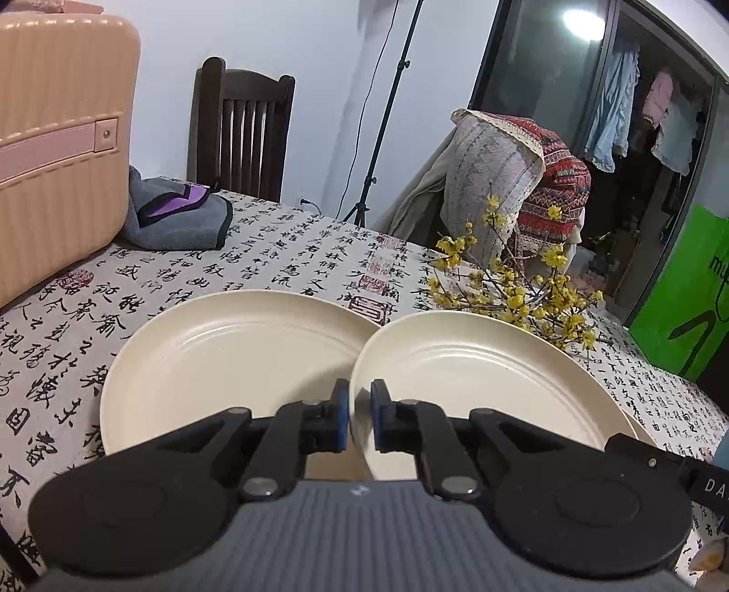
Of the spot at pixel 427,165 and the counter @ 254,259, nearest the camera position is the counter @ 254,259.
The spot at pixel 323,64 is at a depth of 42.2 inches.
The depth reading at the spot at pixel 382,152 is 60.2 inches.
